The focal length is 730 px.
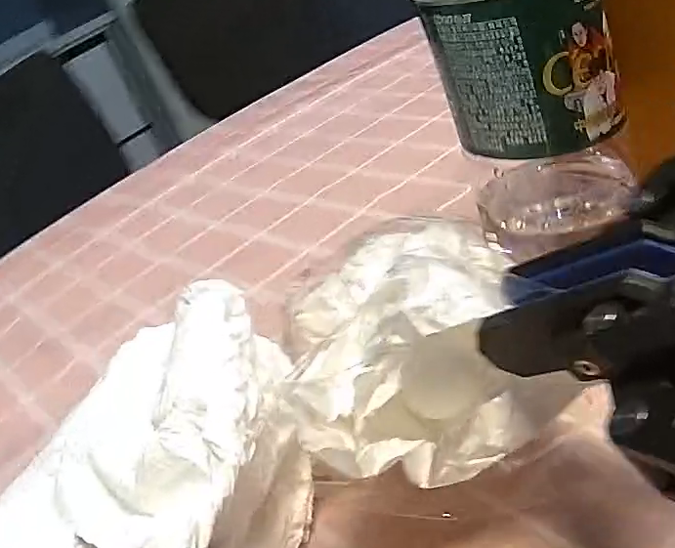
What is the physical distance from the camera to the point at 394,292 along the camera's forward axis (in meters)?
0.18

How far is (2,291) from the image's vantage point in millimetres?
468

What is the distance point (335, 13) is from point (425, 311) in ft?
2.24

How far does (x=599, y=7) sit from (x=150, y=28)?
59.7 cm

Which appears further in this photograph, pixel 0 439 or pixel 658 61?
pixel 0 439

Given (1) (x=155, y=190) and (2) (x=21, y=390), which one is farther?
(1) (x=155, y=190)

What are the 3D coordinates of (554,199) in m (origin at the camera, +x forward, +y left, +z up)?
(0.236, -0.072, 0.026)

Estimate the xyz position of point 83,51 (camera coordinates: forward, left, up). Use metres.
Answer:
(1.901, 0.674, 0.644)

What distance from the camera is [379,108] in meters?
0.53

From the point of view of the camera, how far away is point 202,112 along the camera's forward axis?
740mm

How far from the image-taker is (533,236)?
246 millimetres

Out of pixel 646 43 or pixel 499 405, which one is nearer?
pixel 499 405

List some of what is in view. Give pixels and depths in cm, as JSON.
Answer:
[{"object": "bag", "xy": [177, 432], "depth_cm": 15.8}]

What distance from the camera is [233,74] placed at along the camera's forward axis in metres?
0.74

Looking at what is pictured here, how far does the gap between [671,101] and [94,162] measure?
0.51 metres

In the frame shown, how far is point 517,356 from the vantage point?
153mm

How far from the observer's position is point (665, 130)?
248mm

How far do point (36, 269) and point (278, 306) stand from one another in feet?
0.78
